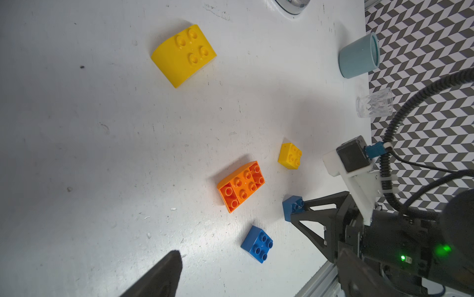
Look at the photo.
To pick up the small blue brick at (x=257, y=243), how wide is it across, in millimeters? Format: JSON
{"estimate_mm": 37}

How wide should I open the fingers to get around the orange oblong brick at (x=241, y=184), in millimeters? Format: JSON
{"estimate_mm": 36}

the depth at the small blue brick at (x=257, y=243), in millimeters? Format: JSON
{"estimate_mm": 223}

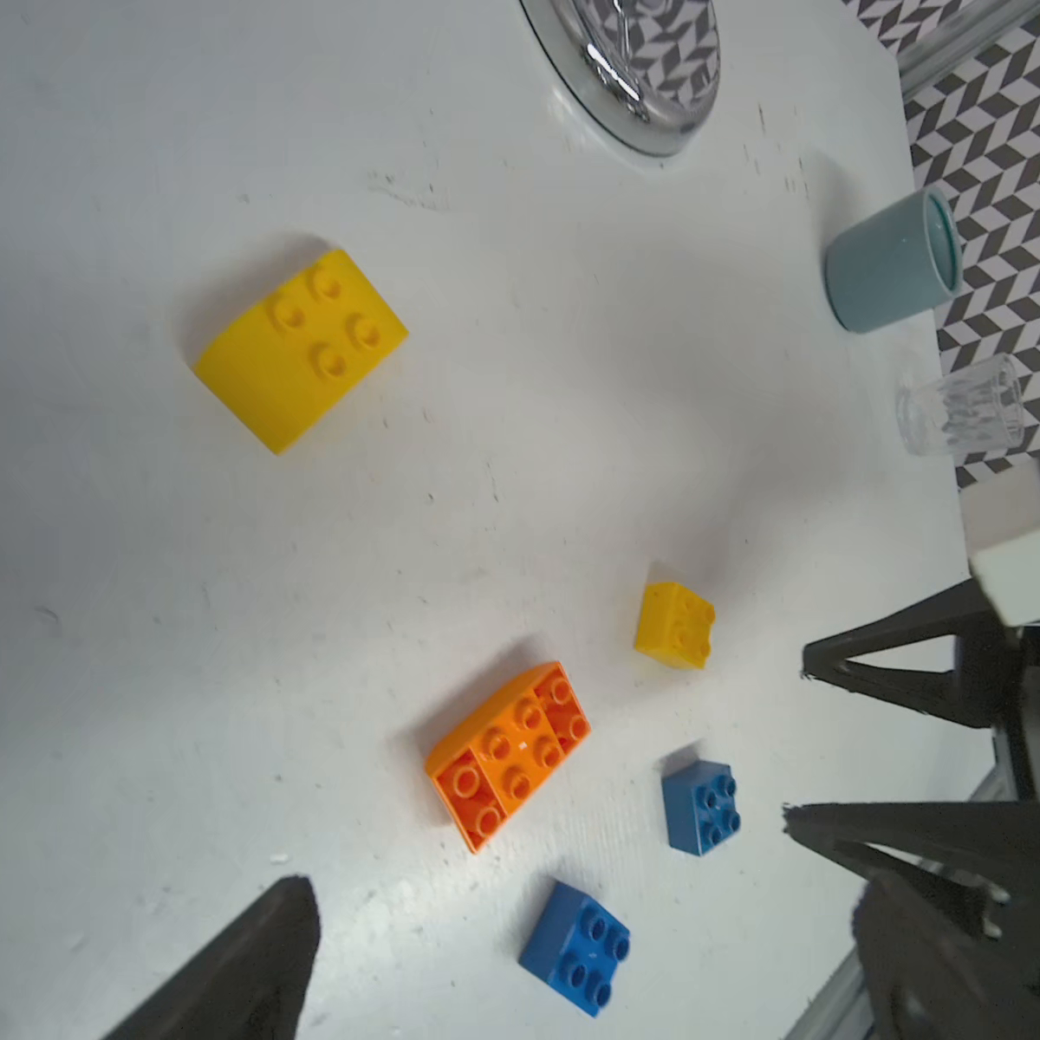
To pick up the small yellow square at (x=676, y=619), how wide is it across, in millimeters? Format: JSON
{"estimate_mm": 35}

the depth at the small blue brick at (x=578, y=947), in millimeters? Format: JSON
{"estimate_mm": 225}

